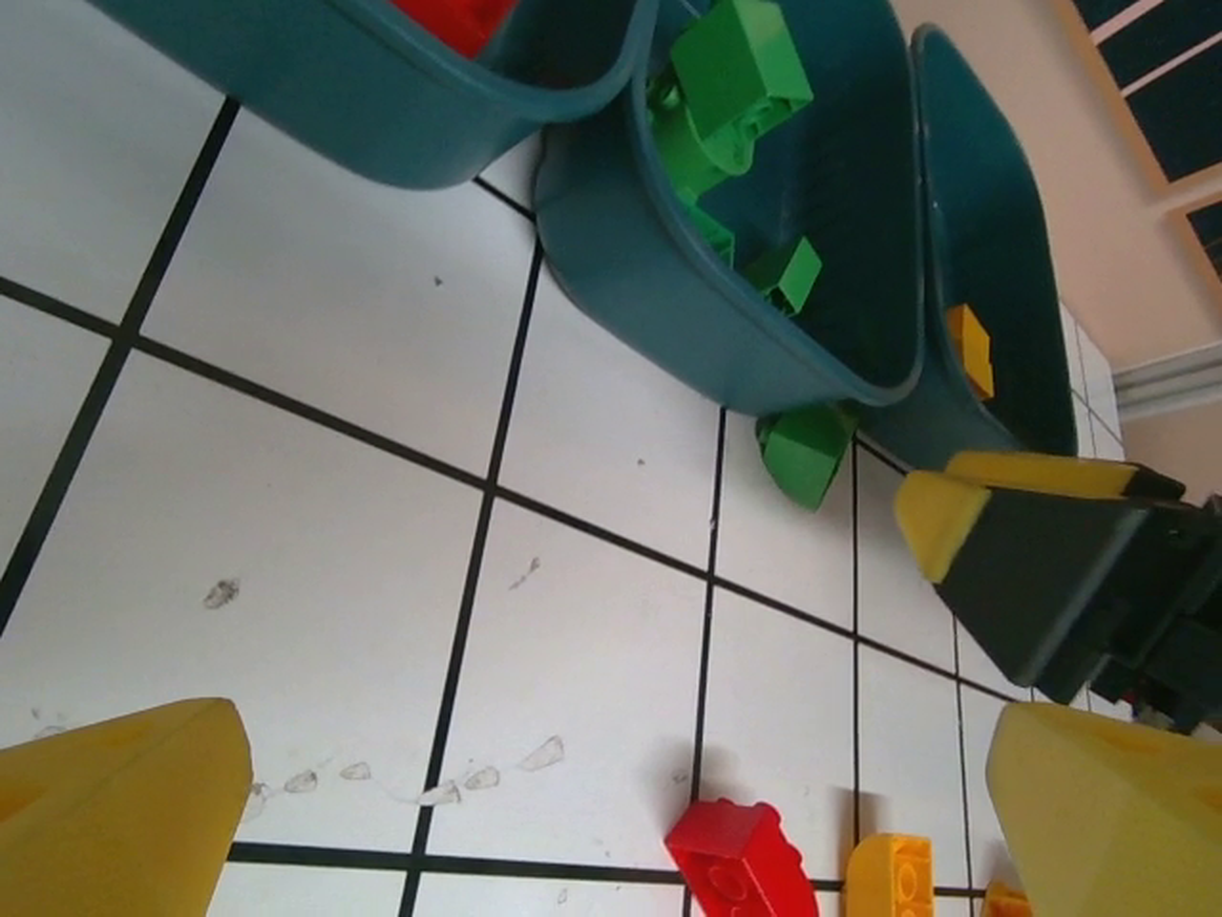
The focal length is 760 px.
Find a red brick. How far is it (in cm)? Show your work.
Pixel: (745, 860)
Opposite edges: (671, 856), (800, 856)
Size in pixels = 800 - 671 = 129 px
True size ≈ 4.0 cm
Depth = focal length × true size / size in pixels = 760 × 4.0 / 129 = 23.6 cm
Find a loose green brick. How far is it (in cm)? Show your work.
Pixel: (802, 453)
Opposite edges: (757, 427), (838, 465)
Size in pixels = √((838 - 757)² + (465 - 427)²) = 89 px
True size ≈ 3.8 cm
Depth = focal length × true size / size in pixels = 760 × 3.8 / 89 = 32.4 cm
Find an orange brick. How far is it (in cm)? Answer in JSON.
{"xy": [888, 883], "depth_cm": 27.7}
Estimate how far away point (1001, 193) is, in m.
0.487
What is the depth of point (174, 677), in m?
0.159
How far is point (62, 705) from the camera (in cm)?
14.6
